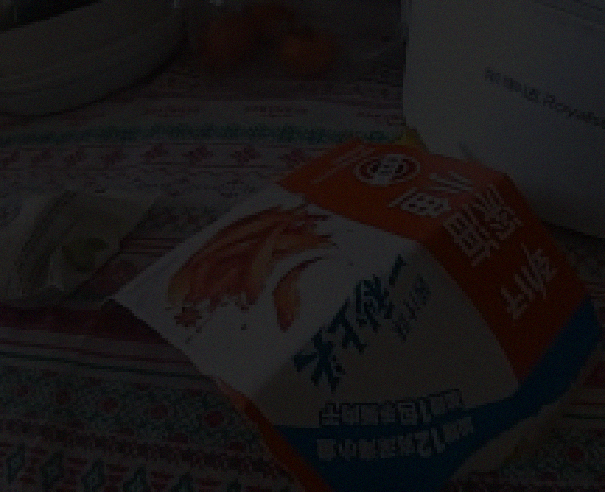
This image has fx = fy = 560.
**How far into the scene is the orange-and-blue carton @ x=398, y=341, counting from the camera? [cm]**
roughly 14.9 centimetres

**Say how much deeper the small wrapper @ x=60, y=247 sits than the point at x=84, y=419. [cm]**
roughly 4.4 centimetres

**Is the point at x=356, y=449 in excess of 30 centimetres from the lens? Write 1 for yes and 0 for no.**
0

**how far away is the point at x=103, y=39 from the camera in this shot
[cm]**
roughly 34.8 centimetres

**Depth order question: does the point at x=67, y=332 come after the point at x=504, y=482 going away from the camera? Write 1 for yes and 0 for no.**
1

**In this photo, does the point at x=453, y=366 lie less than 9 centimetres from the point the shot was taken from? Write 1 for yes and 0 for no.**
0

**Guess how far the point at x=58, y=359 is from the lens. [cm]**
roughly 21.5 centimetres

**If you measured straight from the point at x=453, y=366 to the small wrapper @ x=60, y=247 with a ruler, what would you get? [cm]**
roughly 18.1 centimetres

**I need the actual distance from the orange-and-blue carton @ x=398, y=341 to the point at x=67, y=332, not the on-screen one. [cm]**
roughly 15.1 centimetres

